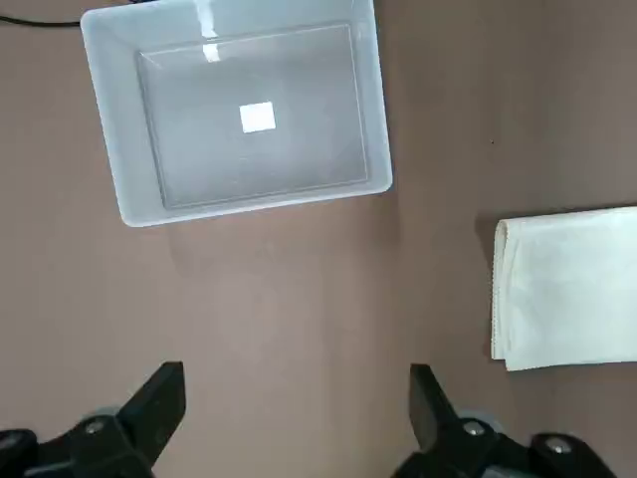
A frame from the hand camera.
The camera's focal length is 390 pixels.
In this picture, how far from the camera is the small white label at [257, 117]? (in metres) Around 0.536 metres.
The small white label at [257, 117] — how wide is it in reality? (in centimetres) Around 4.6 centimetres.
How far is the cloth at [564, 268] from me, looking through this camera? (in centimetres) Around 55.3 centimetres.
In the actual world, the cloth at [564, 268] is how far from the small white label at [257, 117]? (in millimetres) Around 489 millimetres.
